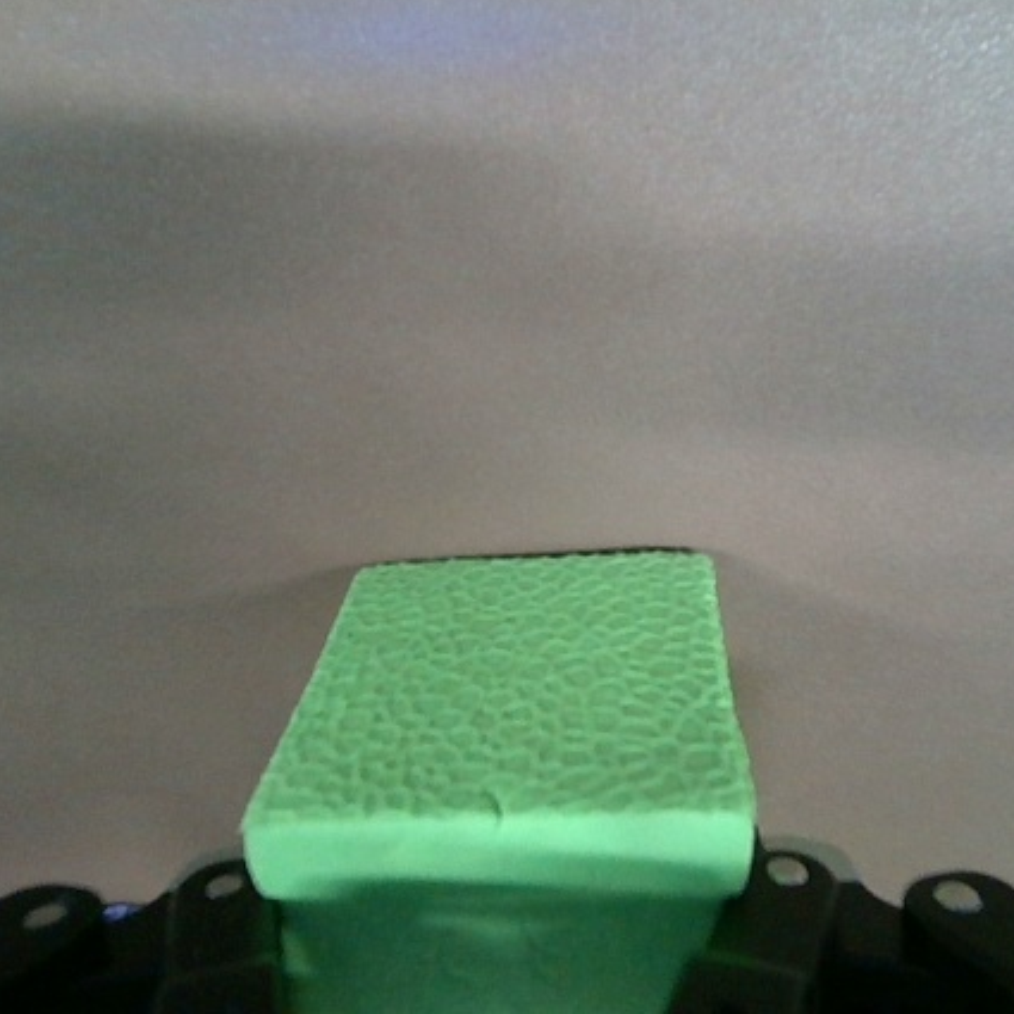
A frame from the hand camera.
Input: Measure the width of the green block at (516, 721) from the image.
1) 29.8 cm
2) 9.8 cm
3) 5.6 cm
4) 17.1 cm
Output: 3) 5.6 cm
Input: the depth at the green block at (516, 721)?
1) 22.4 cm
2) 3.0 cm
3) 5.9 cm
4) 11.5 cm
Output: 4) 11.5 cm
